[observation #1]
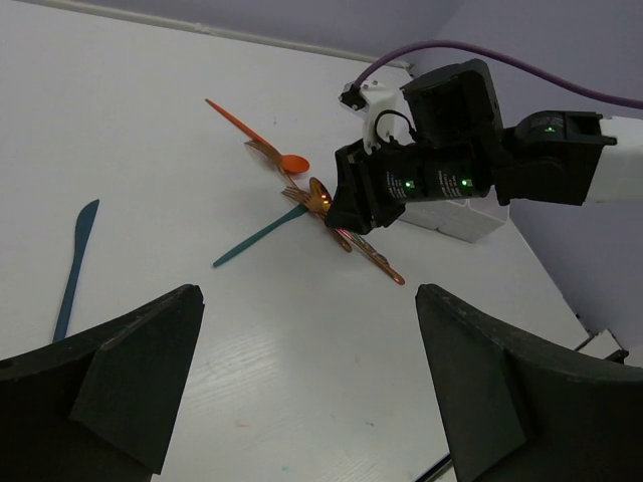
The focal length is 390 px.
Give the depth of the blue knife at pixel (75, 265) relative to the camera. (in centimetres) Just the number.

36.1

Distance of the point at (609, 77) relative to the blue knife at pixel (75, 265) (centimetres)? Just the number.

85.8

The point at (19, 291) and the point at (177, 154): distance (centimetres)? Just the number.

23.0

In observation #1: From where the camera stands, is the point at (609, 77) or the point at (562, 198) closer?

point at (562, 198)

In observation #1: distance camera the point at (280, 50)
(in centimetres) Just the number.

71.8

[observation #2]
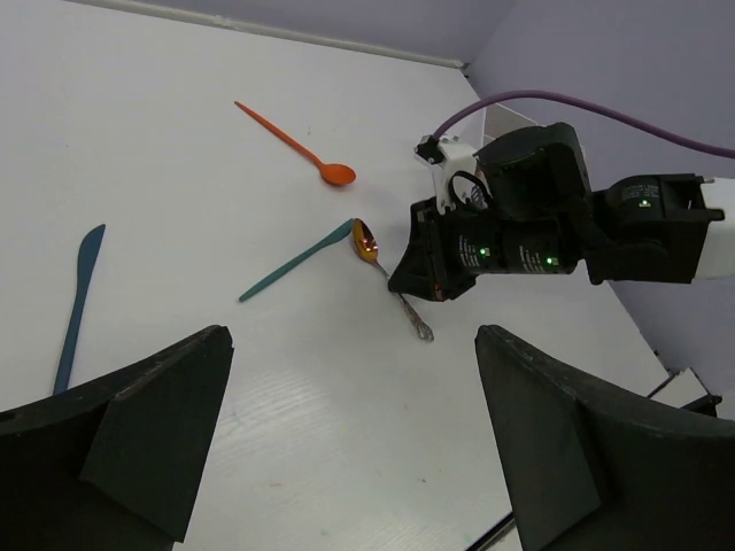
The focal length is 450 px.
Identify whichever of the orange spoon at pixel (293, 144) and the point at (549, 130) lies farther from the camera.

orange spoon at pixel (293, 144)

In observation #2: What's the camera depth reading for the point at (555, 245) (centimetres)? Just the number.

35.4

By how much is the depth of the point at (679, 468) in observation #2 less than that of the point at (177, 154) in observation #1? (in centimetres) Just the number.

43.1

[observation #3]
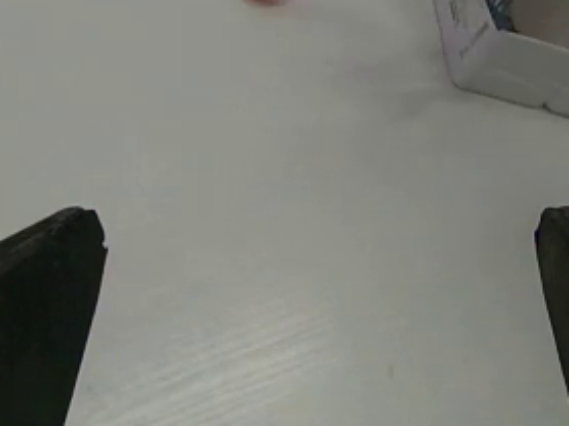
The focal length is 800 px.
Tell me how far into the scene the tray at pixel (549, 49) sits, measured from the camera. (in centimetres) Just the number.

57.2

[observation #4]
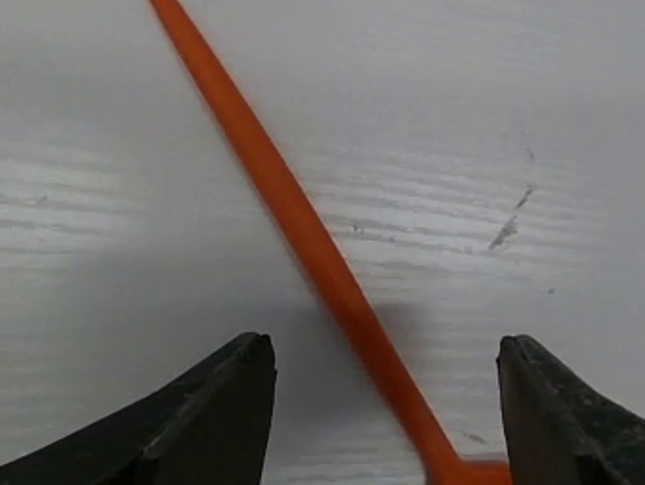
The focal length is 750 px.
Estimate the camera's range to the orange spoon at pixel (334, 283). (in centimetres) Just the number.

15.4

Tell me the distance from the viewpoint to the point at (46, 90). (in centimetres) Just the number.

14.8

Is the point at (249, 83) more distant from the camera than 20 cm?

No.

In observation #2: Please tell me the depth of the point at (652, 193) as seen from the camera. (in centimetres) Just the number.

31.5

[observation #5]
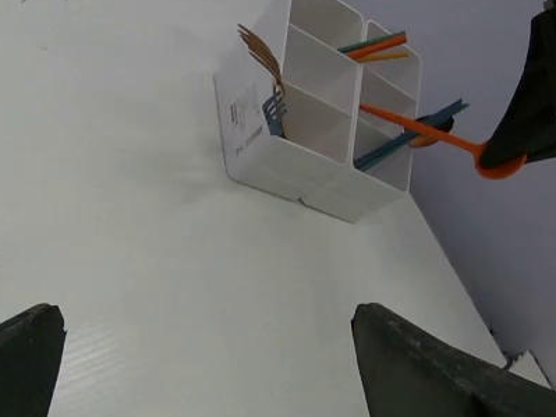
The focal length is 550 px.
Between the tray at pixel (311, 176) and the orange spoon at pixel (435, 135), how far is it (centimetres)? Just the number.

12.8

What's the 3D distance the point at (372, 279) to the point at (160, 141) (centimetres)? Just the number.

27.2

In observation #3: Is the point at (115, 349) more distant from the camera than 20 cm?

Yes.

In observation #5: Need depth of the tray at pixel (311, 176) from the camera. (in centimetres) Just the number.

52.9

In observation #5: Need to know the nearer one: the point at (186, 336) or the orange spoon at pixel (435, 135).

point at (186, 336)

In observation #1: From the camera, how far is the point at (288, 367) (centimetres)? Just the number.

41.1

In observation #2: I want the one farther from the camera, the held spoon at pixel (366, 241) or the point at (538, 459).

held spoon at pixel (366, 241)

